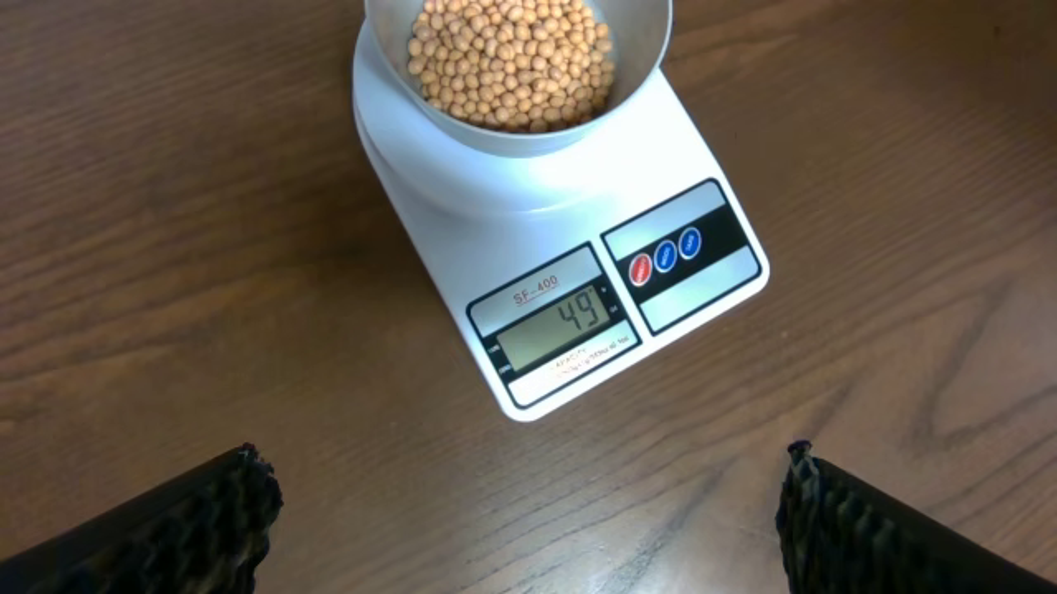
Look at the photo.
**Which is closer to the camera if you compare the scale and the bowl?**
bowl

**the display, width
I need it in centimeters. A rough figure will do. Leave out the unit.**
2

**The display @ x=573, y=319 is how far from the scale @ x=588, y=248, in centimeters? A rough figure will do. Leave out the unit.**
3

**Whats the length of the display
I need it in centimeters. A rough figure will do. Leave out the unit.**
5

